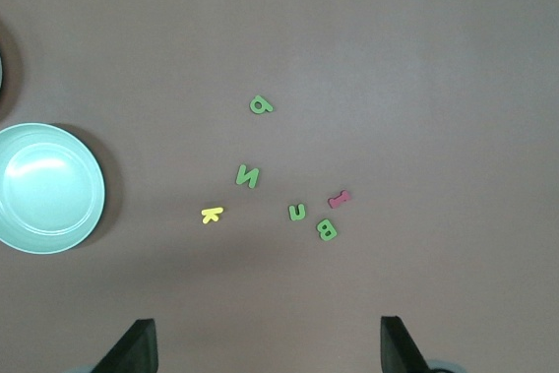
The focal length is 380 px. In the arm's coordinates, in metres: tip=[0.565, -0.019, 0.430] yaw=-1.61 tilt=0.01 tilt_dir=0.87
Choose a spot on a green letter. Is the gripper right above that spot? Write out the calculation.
Green letter: pixel (245, 177)
Going straight down, the gripper lands at: (287, 192)
Error right in the picture ≈ -0.064 m
Error up in the picture ≈ 0.026 m
Picture right, in the arm's axes = (cos(yaw), sin(yaw)) = (cos(-1.61), sin(-1.61)) = (-0.039, -0.999)
Picture up, in the arm's axes = (-sin(yaw), cos(yaw)) = (0.999, -0.039)
Move = error right × picture right + error up × picture up = -0.064 × (-0.039, -0.999) + 0.026 × (0.999, -0.039) = (0.028, 0.063) m
Goal = tip + move = (0.565, -0.019) + (0.028, 0.063) = (0.593, 0.044) m
Distance to move = √(0.028² + 0.063²) = 0.069 m
Lined up (within 0.02 m)? 0.069 ≥ 0.02, so no
